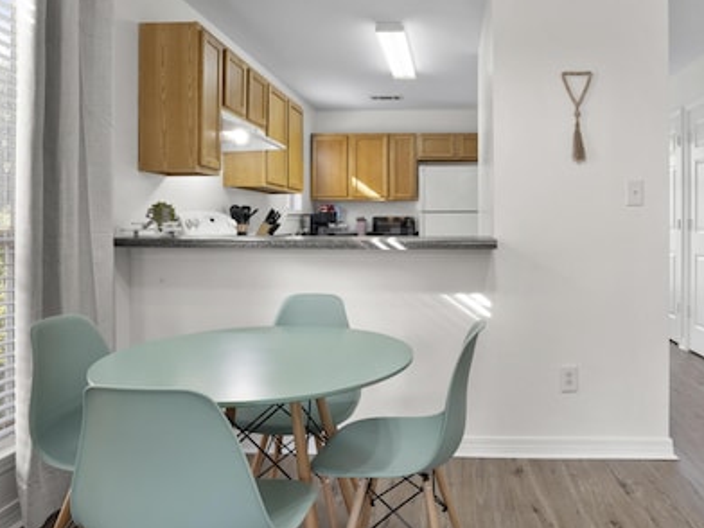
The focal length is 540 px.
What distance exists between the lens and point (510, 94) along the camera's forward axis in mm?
2519

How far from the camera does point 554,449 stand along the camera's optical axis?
2.55 metres

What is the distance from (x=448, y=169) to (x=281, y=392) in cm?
449

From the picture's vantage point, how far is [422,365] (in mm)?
2647

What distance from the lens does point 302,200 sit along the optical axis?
236 inches

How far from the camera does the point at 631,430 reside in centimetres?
249

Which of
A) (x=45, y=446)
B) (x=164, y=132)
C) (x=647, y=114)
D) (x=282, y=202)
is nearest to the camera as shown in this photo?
(x=45, y=446)

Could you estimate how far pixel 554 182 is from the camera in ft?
8.19

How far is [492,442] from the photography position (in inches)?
103

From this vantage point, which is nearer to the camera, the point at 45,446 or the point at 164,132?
the point at 45,446

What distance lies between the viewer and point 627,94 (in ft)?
7.90

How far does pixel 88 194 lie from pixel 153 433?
155cm

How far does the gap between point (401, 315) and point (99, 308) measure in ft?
4.21

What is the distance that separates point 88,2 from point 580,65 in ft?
7.15

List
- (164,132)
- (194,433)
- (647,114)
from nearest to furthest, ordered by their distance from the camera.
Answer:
(194,433) < (647,114) < (164,132)

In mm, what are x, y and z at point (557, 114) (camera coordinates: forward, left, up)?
(2478, -1003, 730)

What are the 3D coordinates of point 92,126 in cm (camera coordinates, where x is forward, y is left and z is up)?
(236, 104, 57)

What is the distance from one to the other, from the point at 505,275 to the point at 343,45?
7.59 feet

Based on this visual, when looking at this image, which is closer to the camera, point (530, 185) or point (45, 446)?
point (45, 446)

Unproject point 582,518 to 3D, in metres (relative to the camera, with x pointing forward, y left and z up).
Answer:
(2.00, -0.88, -0.96)

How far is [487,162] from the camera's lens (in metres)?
3.17

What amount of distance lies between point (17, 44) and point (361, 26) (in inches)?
80.8

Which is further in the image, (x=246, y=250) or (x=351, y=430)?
(x=246, y=250)
